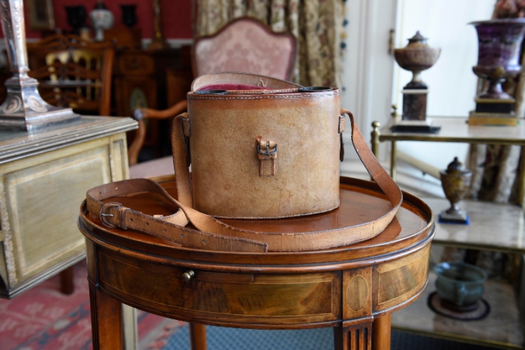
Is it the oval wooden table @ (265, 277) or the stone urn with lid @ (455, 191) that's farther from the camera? stone urn with lid
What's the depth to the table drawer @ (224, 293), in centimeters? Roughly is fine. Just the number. 100
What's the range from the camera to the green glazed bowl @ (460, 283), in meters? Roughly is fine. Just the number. 1.95
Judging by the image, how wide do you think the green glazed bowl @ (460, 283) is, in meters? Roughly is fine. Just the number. 0.13
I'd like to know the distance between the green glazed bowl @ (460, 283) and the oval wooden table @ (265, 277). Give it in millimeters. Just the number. 1105
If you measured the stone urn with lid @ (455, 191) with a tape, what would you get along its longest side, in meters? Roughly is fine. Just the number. 0.17
